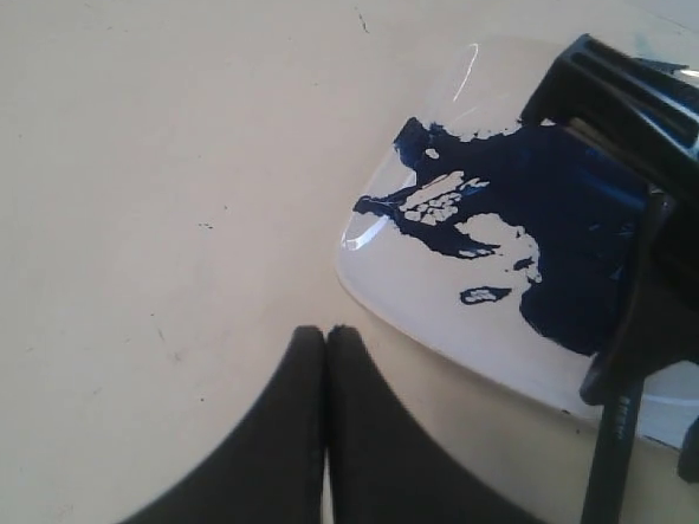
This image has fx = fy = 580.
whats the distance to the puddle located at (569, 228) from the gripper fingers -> about 0.212 m
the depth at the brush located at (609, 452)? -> about 0.217 m
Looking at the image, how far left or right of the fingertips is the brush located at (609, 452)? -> right 0.106 m
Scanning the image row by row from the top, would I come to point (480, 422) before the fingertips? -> no
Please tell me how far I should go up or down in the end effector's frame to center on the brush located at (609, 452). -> down 0.087 m
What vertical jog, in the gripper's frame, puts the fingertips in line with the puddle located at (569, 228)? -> down 0.037 m
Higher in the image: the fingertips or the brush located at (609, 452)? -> the fingertips
